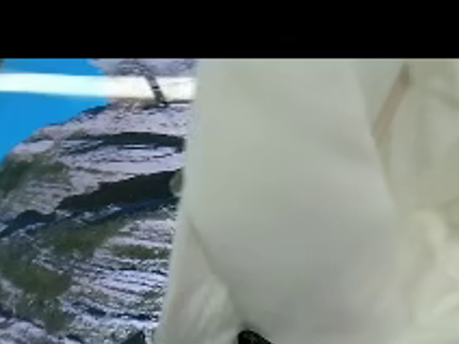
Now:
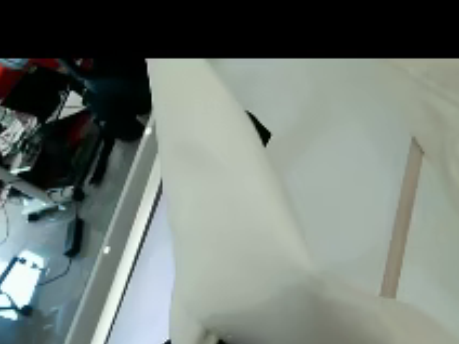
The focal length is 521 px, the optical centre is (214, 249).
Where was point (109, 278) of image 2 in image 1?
out of view
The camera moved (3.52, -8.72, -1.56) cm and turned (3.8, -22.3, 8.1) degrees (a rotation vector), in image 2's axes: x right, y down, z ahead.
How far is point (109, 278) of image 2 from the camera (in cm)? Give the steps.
Same point in image 1: out of view, so can't triangulate
Depth by eye ≈ 56.9 cm
